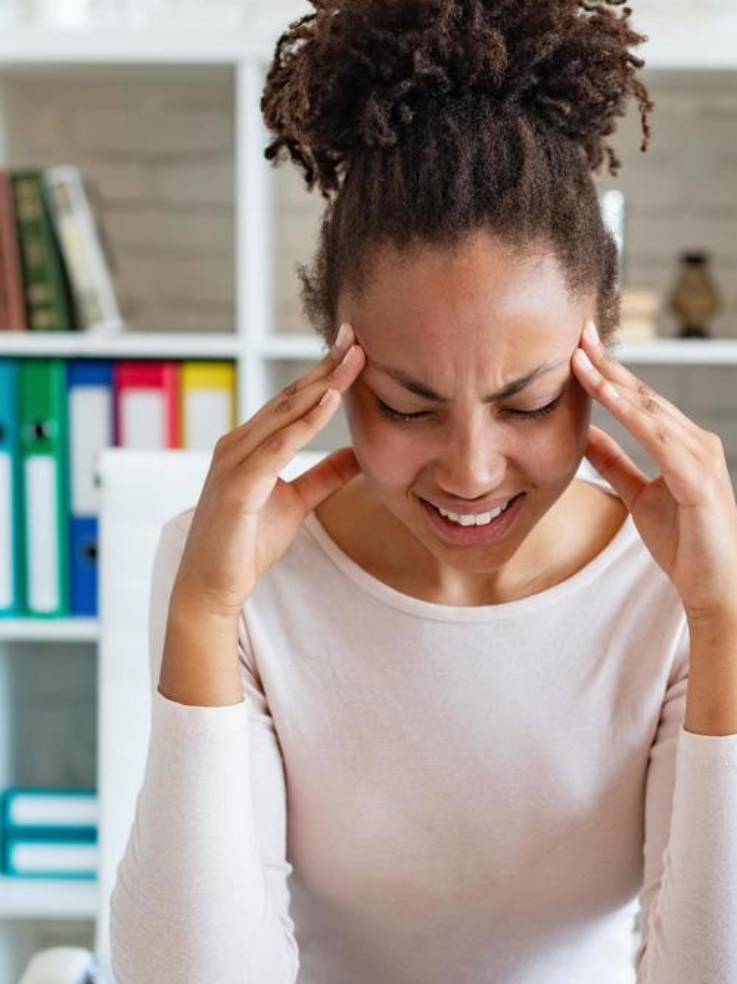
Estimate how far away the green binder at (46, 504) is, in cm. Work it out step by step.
Edge pixels: (41, 359), (44, 617)
Actual size: about 36.4 cm
Apparent size = sqrt((44 - 41)^2 + (617 - 359)^2) = 258 px
Focal length: about 1600 px
Depth = focal length * actual size / apparent size = 1600 * 36.4 / 258 = 225.7 cm
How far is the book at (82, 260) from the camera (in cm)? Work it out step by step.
Edge pixels: (60, 165), (104, 334)
Actual size: about 24.7 cm
Apparent size = sqrt((104 - 60)^2 + (334 - 165)^2) = 175 px
Depth = focal length * actual size / apparent size = 1600 * 24.7 / 175 = 225.8 cm
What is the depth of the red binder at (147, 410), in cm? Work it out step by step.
Edge pixels: (148, 360), (148, 449)
Actual size: about 12.6 cm
Apparent size = 449 - 360 = 89 px
Depth = focal length * actual size / apparent size = 1600 * 12.6 / 89 = 226.5 cm
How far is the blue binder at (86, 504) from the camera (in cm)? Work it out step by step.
Edge pixels: (90, 361), (94, 617)
Actual size: about 36.3 cm
Apparent size = sqrt((94 - 90)^2 + (617 - 361)^2) = 256 px
Depth = focal length * actual size / apparent size = 1600 * 36.3 / 256 = 226.9 cm
